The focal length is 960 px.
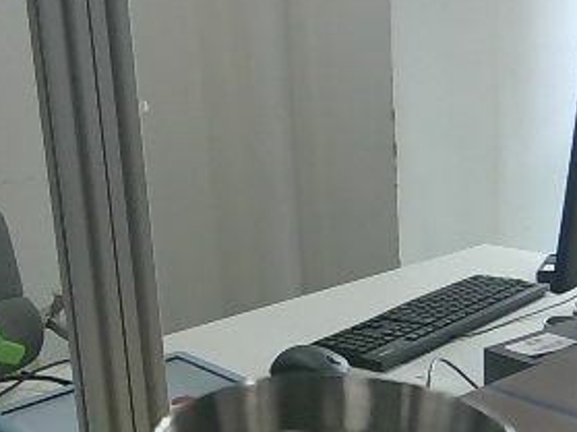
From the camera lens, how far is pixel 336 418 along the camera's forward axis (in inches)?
7.69

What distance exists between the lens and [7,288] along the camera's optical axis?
234.8 centimetres

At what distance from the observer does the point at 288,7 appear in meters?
2.790

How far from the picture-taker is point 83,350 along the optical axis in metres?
0.646

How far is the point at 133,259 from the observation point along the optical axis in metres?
0.654

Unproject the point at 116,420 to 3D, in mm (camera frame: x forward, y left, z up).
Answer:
(663, 120, -143)

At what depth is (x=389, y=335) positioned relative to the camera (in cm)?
141.1

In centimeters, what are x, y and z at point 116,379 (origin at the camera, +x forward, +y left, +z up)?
(65.8, 11.9, -11.3)

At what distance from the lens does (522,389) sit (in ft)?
3.066

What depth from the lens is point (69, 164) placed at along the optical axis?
0.624 meters

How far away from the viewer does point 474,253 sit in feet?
6.343

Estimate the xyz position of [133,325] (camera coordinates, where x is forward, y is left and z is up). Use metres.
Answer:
(0.660, 0.108, -0.076)
